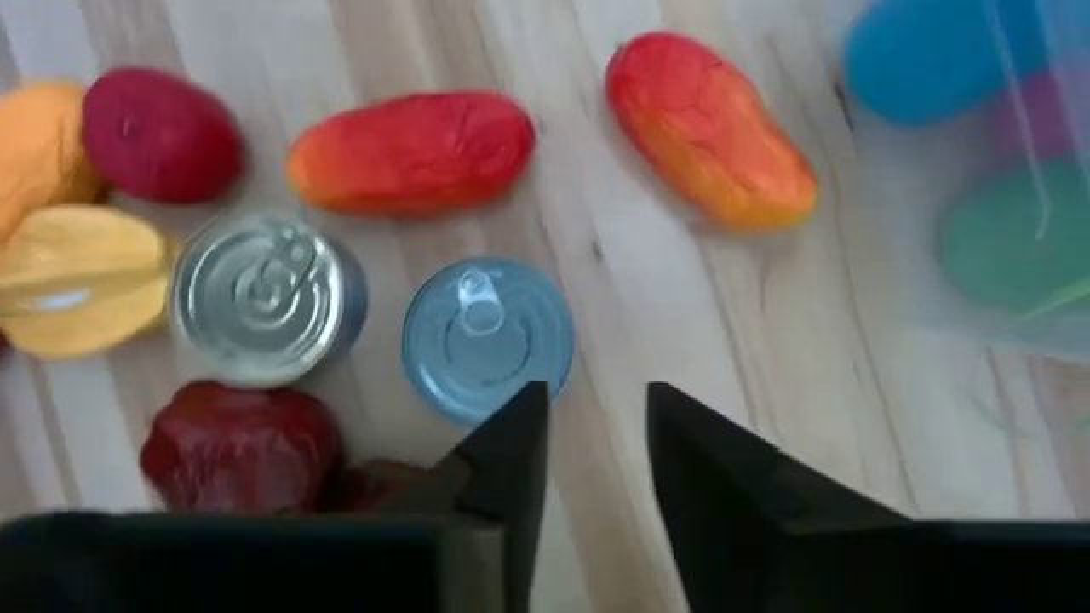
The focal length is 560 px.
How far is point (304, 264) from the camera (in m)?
0.267
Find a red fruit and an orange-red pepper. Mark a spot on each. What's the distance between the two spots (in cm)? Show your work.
Red fruit: at (160, 130), depth: about 25.5 cm
Orange-red pepper: at (702, 128), depth: about 25.0 cm
Gap in the image plane: about 24.9 cm
Depth gap = 25.5 - 25.0 = 0.5 cm
Total distance = sqrt(gap in the image plane^2 + depth gap^2) = sqrt(24.9^2 + 0.5^2) = 24.9 cm
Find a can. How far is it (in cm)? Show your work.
Location: (269, 286)
Edge pixels: (269, 215), (269, 385)
Size in pixels = 385 - 215 = 170 px
True size: about 8.2 cm
Distance from the camera = focal length * true size / size in pixels = 560 * 8.2 / 170 = 27.0 cm
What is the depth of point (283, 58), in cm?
30.6
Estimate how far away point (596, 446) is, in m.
0.301
